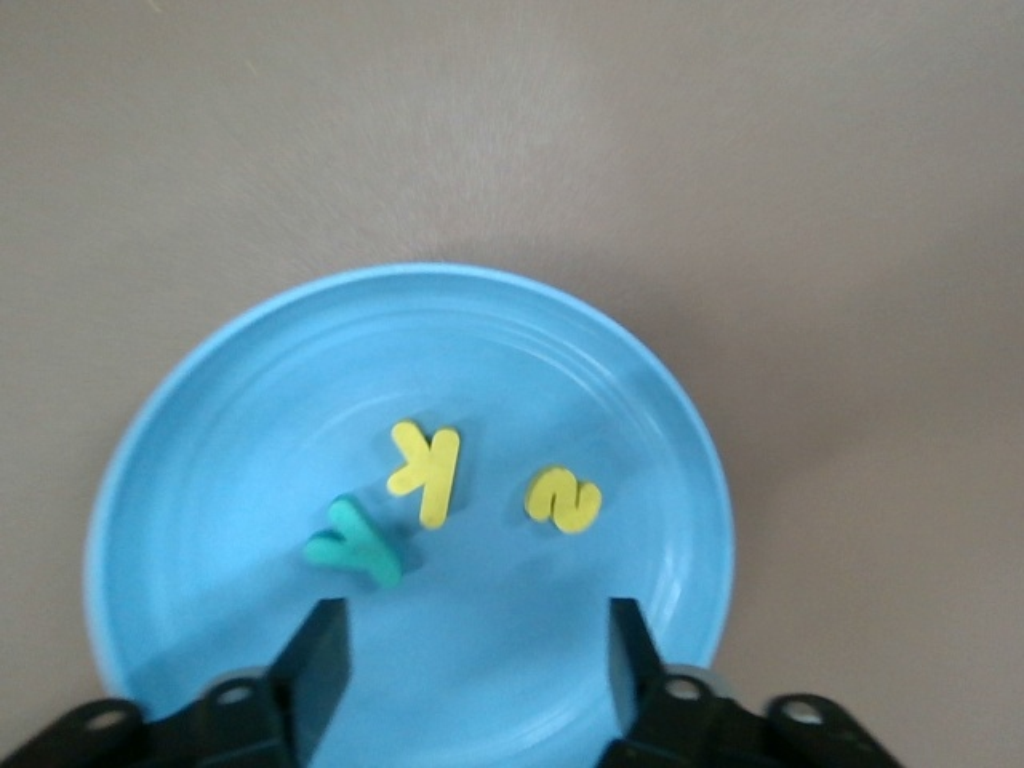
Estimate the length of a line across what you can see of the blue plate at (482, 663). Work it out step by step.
True size: about 19.3 cm
Edges: (95, 516), (728, 516)
Size in pixels = 728 - 95 = 633 px
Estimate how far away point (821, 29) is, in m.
0.214
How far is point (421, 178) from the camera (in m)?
0.200
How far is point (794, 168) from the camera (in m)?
0.219
